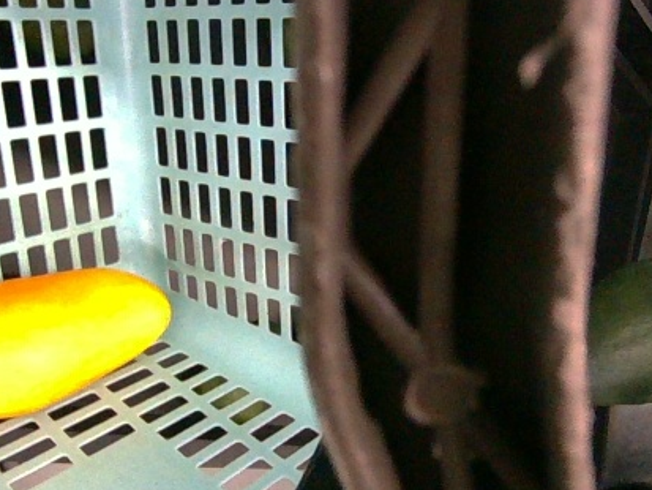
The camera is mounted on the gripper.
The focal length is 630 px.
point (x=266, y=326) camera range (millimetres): 324
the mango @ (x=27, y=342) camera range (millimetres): 272
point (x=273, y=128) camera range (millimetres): 277
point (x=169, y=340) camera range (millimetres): 358
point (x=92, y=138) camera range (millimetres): 317
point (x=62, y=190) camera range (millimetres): 311
